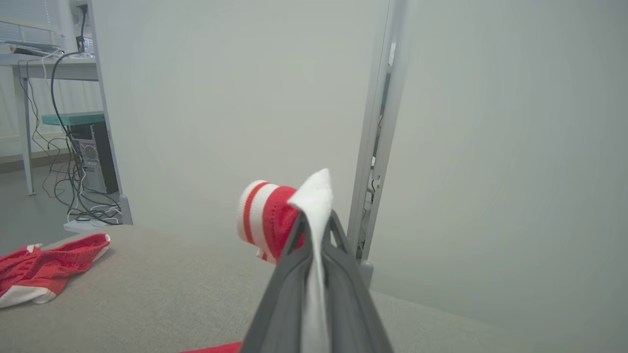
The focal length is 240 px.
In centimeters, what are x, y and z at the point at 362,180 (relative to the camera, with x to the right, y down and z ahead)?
(12.5, -3.6, 63.2)

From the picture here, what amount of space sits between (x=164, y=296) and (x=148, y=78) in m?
0.737

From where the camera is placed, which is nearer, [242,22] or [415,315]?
[415,315]

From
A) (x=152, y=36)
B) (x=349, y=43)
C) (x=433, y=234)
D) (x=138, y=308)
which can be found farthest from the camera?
(x=152, y=36)

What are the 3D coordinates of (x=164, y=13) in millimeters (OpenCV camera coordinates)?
(-430, -516, 677)

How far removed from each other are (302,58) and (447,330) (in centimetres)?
62.1

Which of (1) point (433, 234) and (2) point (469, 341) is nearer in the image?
(2) point (469, 341)

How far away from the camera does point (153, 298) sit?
34.0cm

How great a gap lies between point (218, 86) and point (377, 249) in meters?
0.644

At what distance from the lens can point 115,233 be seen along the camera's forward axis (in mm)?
507

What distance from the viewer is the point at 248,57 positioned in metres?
0.632

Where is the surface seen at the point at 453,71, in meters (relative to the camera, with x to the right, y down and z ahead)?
(0.287, -0.255, 0.497)

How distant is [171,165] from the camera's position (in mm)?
836

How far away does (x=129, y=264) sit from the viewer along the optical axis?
1.342 ft

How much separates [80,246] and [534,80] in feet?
2.888

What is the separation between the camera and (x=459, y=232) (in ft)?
1.906

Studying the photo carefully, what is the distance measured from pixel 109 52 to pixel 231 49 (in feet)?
1.628

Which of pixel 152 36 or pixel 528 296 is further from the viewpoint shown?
pixel 152 36

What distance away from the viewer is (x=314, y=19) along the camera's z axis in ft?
1.818

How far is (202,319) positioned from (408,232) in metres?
0.507

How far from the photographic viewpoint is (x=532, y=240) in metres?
0.525

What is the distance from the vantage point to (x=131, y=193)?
0.957 meters

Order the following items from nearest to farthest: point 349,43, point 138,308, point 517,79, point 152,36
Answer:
1. point 138,308
2. point 517,79
3. point 349,43
4. point 152,36
